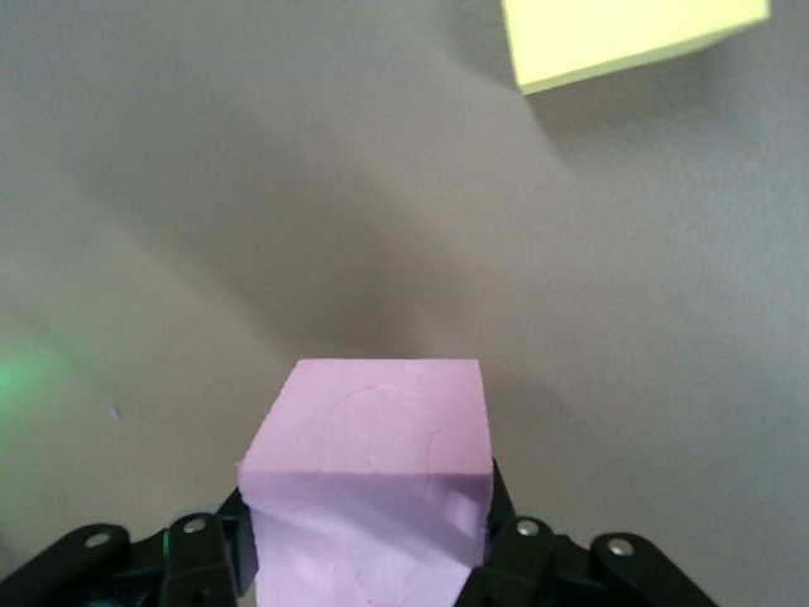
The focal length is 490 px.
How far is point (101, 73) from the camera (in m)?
0.240
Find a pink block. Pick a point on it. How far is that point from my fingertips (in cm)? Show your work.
Where the fingertips would meet: pixel (377, 494), depth ≈ 16.4 cm
Pink block: pixel (367, 467), depth ≈ 11.9 cm
Forward = object depth - fingertip depth = 11.9 - 16.4 = -4.5 cm
Right of the fingertips ≈ 0.0 cm
Down from the fingertips ≈ -2.4 cm
Straight-line distance = √(forward² + right² + down²) = √((-4.5)² + 0.0² + (-2.4)²) = 5.1 cm
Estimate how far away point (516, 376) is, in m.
0.240
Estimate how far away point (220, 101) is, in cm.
23.0
